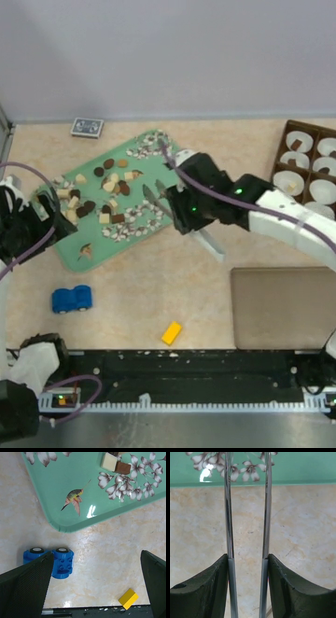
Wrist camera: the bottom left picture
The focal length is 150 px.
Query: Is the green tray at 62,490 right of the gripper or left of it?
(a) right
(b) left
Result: b
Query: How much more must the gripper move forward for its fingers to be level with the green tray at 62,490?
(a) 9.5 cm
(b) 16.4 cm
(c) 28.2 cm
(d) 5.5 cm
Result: b
